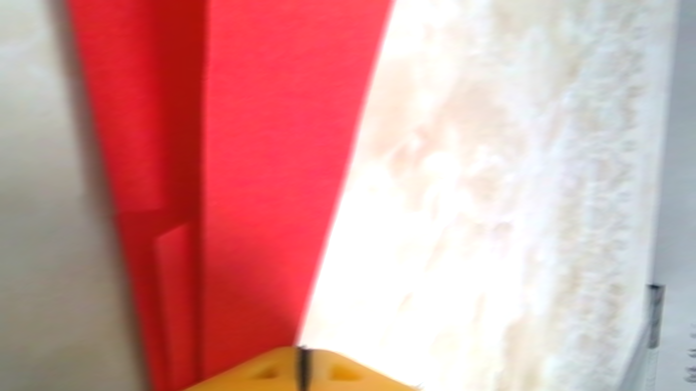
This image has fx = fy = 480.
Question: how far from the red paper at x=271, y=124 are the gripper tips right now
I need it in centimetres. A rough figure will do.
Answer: 5

